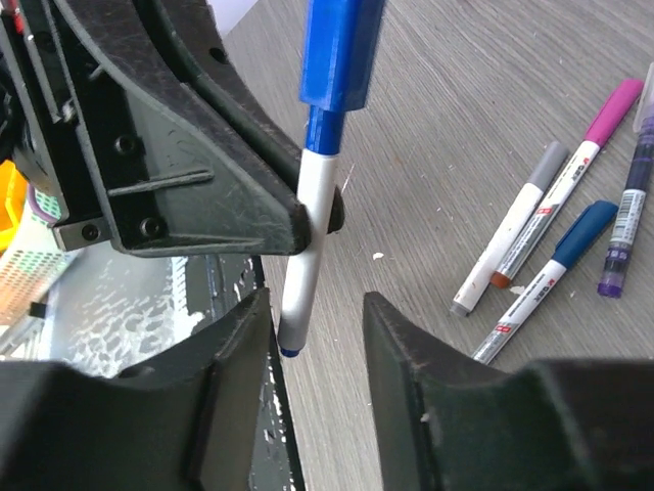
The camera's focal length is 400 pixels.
### Distance of point (94,48) from the lens?
11.7 cm

### What is the depth value of point (286,78)?
48.4 cm

### What's the camera depth reading for point (292,227)?
10.6 cm

### Taking point (513,53) as the reference, how far behind it is point (193,285) in depth?
15.5 cm

### Quick one: depth of point (328,385)?
30.0 cm

### Please tell me the depth of point (427,166) as seen from the camera.
31.1 cm

